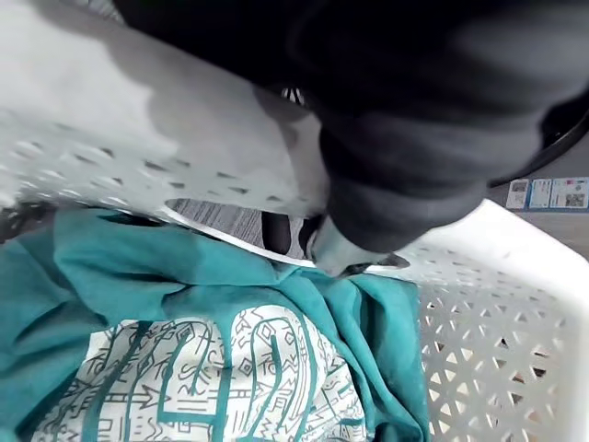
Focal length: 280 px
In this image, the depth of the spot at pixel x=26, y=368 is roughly one hundred nine millimetres.
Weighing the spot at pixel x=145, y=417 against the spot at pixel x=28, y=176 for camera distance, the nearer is the spot at pixel x=28, y=176.
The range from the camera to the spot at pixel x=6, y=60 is forty-seven millimetres.
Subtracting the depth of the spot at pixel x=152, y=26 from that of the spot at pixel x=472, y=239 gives thirty millimetres.
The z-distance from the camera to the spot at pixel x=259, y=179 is sixty-four millimetres.
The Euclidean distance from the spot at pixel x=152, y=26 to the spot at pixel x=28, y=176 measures seventy-two millimetres.
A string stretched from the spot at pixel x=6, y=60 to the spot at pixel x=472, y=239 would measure one hundred fifteen millimetres.
